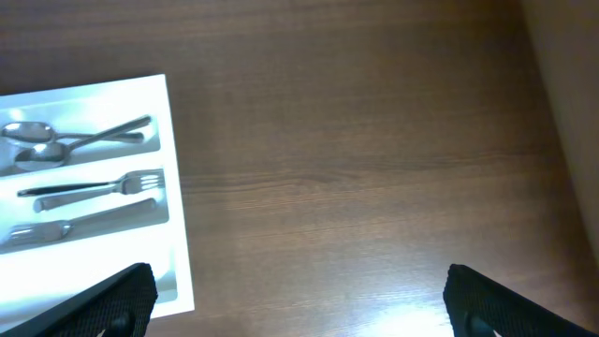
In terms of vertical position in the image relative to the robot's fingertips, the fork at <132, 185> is further up.
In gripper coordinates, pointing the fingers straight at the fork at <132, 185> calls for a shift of 0.25 metres left and 0.14 metres down.
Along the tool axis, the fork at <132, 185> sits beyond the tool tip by 0.33 metres.
